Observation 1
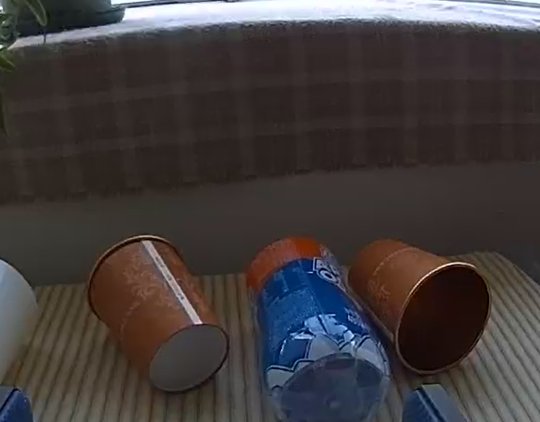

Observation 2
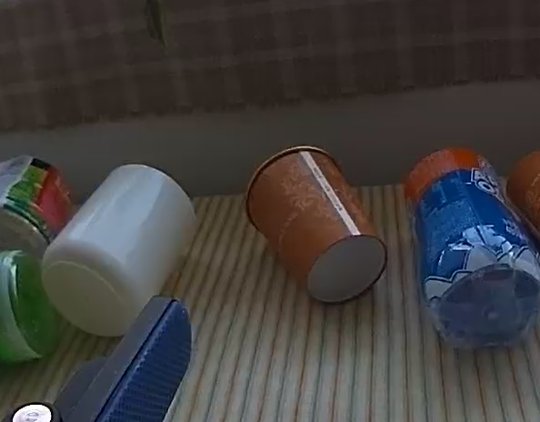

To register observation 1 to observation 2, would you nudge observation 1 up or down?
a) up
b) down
a
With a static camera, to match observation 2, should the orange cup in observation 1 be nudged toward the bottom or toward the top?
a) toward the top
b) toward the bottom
a
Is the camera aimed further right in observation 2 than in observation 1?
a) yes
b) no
b
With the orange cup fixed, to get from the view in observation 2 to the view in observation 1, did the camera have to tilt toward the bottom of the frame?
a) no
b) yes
a
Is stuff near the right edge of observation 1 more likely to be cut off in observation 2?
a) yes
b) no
a
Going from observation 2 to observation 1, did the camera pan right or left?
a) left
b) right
b
